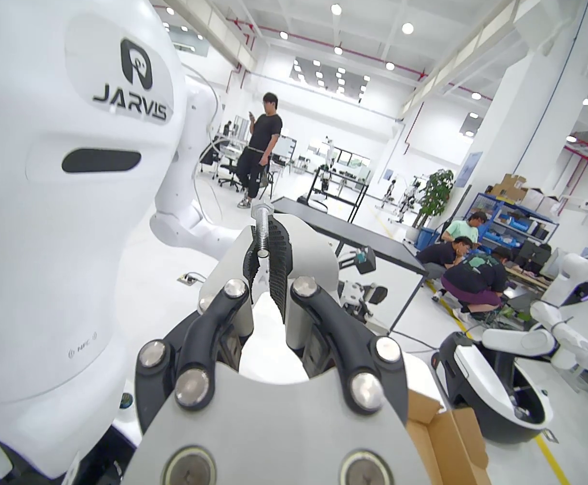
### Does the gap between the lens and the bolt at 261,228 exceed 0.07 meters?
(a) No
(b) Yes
b

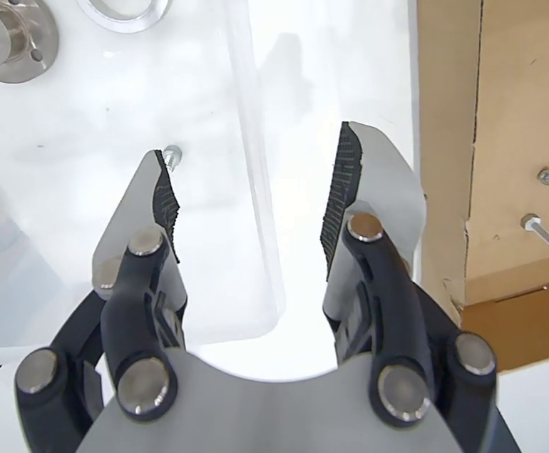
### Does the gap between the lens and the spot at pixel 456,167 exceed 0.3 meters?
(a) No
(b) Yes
a

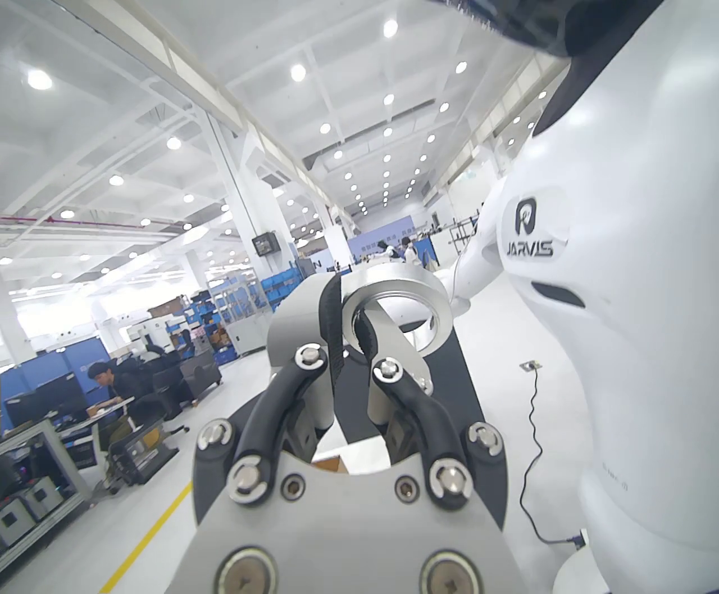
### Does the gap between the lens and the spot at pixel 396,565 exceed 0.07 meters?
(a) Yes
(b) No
b

